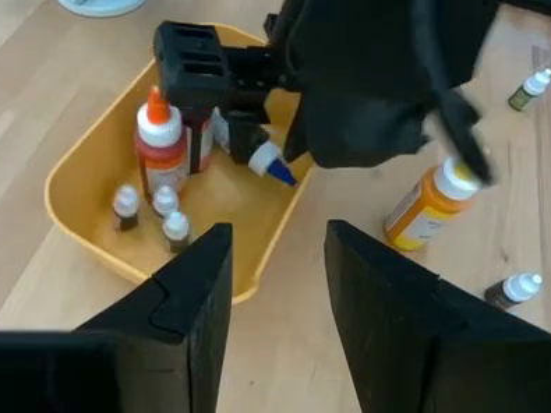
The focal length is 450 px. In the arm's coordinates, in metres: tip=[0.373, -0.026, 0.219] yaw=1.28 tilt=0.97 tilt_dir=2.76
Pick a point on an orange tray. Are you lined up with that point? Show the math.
Orange tray: at (235, 197)
Spot straight below the gripper: (215, 395)
Error right in the image ≈ 0.010 m
Error up in the image ≈ 0.144 m
Image right, in the arm's axes = (cos(yaw), sin(yaw)) = (cos(1.28), sin(1.28)) = (0.287, 0.958)
Image up, in the arm's axes = (-sin(yaw), cos(yaw)) = (-0.958, 0.287)
Move = error right * image right + error up * image up = 0.010 * (0.287, 0.958) + 0.144 * (-0.958, 0.287) = (-0.135, 0.051) m
Target = tip + move = (0.373, -0.026) + (-0.135, 0.051) = (0.238, 0.025) m
Distance to move = sqrt((-0.135)^2 + 0.051^2) = 0.144 m
Lined up (within 0.02 m)? 0.144 >= 0.02, so no
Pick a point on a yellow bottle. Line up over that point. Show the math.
Yellow bottle: at (437, 201)
Spot straight below the gripper: (215, 395)
Error right in the image ≈ 0.139 m
Error up in the image ≈ 0.107 m
Image right, in the arm's axes = (cos(yaw), sin(yaw)) = (cos(1.28), sin(1.28)) = (0.287, 0.958)
Image up, in the arm's axes = (-sin(yaw), cos(yaw)) = (-0.958, 0.287)
Move = error right * image right + error up * image up = 0.139 * (0.287, 0.958) + 0.107 * (-0.958, 0.287) = (-0.063, 0.164) m
Target = tip + move = (0.373, -0.026) + (-0.063, 0.164) = (0.310, 0.138) m
Distance to move = sqrt((-0.063)^2 + 0.164^2) = 0.176 m
Lined up before moving (within 0.02 m)? 0.176 >= 0.02, so no
